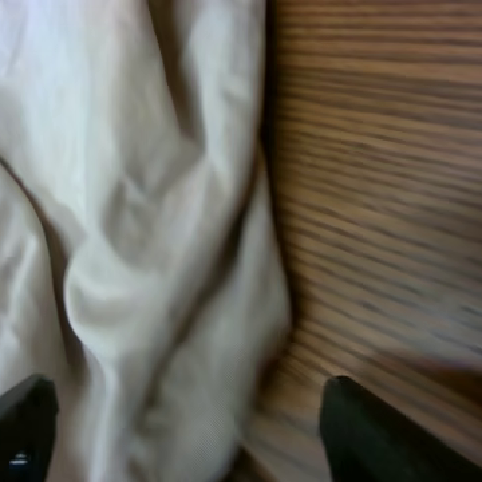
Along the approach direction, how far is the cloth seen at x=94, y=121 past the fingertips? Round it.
0.08 m
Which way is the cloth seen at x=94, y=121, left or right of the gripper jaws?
Left
